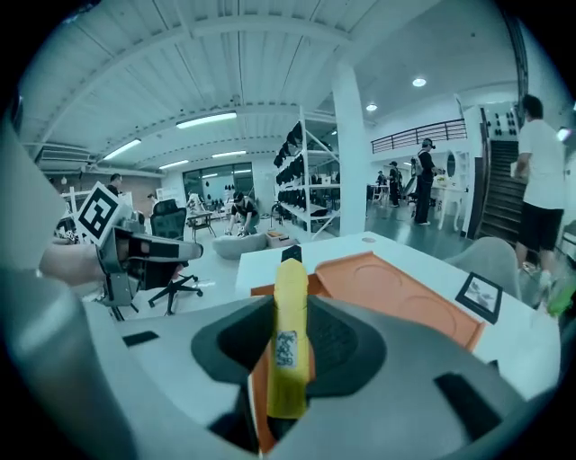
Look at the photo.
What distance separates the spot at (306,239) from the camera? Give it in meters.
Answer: 2.29
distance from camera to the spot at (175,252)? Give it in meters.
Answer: 0.16
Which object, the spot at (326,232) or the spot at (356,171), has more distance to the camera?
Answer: spot at (326,232)
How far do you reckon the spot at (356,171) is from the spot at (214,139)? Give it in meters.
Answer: 4.57
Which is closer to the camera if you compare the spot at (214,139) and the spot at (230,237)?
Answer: spot at (230,237)
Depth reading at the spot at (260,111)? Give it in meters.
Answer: 2.33
